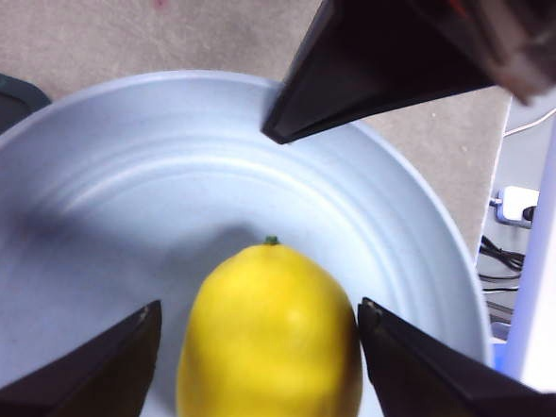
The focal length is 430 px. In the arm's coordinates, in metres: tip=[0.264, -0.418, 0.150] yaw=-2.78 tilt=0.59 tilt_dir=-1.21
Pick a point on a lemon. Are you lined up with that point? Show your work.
Lemon: pixel (269, 379)
Going straight down, the gripper lands at: (260, 313)
Offset right in the image ≈ 0.002 m
Offset up in the image ≈ -0.018 m
Image right, in the arm's axes = (cos(yaw), sin(yaw)) = (cos(-2.78), sin(-2.78)) = (-0.935, -0.354)
Image up, in the arm's axes = (-sin(yaw), cos(yaw)) = (0.354, -0.935)
Move = offset right × image right + offset up × image up = 0.002 × (-0.935, -0.354) + (-0.018) × (0.354, -0.935) = (-0.008, 0.016) m
Target = tip + move = (0.264, -0.418) + (-0.008, 0.016) = (0.256, -0.402) m
Length of the move = √((-0.008)² + 0.016²) = 0.018 m
Lined up (within 0.02 m)? 0.018 < 0.02, so yes
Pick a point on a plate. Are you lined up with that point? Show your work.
Plate: pixel (99, 209)
Going straight down, the gripper lands at: (260, 313)
Offset right in the image ≈ -0.068 m
Offset up in the image ≈ 0.044 m
Image right, in the arm's axes = (cos(yaw), sin(yaw)) = (cos(-2.78), sin(-2.78)) = (-0.935, -0.354)
Image up, in the arm's axes = (-sin(yaw), cos(yaw)) = (0.354, -0.935)
Move = offset right × image right + offset up × image up = -0.068 × (-0.935, -0.354) + 0.044 × (0.354, -0.935) = (0.079, -0.017) m
Target = tip + move = (0.264, -0.418) + (0.079, -0.017) = (0.343, -0.435) m
Length of the move = √(0.079² + (-0.017)²) = 0.081 m
Lined up (within 0.02 m)? 0.081 ≥ 0.02, so no
